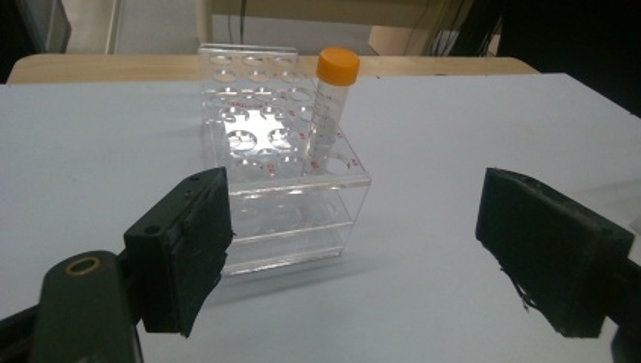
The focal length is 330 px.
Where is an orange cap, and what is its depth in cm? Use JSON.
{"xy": [339, 62], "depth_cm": 15.9}
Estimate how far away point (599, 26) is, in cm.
101.2
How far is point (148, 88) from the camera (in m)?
0.320
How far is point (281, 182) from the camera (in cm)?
16.2
